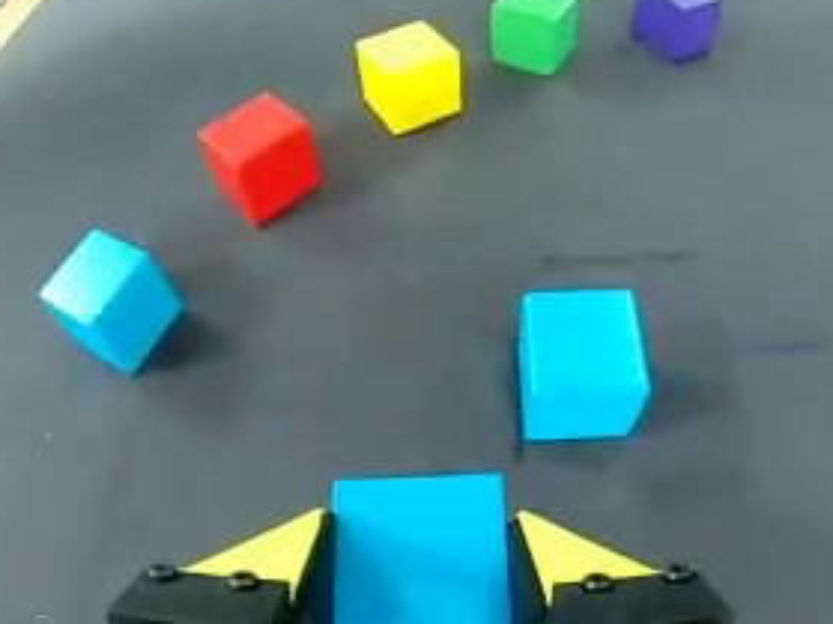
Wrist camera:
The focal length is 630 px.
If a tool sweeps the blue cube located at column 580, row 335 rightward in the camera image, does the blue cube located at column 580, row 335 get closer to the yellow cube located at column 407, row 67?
No
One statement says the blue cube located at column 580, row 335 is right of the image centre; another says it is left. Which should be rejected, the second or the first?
The second
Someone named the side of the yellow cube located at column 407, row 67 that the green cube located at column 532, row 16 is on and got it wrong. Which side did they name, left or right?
Left
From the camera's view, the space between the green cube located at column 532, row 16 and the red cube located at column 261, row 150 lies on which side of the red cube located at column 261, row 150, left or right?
Right
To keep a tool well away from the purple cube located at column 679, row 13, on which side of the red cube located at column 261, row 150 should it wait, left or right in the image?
Left
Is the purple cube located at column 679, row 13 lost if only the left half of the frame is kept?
Yes
